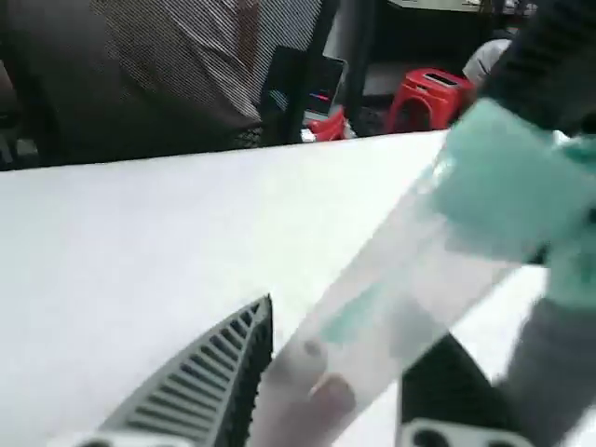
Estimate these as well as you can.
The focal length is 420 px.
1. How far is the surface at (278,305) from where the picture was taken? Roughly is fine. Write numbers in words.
Thirty-two centimetres
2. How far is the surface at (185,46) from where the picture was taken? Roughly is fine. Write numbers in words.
Fifty-nine centimetres
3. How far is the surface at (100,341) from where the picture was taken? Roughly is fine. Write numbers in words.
Twenty-eight centimetres
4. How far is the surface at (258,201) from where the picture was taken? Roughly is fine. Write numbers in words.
Forty-two centimetres
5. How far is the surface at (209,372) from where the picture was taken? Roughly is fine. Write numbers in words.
Nine centimetres
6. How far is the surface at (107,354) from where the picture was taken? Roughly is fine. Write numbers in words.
Twenty-seven centimetres
